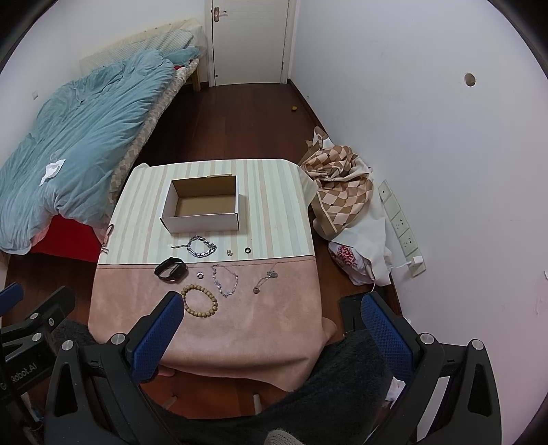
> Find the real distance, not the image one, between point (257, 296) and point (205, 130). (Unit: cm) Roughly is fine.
roughly 150 centimeters
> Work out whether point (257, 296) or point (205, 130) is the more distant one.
Point (205, 130) is deeper.
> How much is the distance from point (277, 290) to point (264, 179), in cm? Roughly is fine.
Straight line: 32 centimeters.
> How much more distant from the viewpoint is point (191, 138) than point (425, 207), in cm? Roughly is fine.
Point (191, 138) sits 80 centimeters further back.
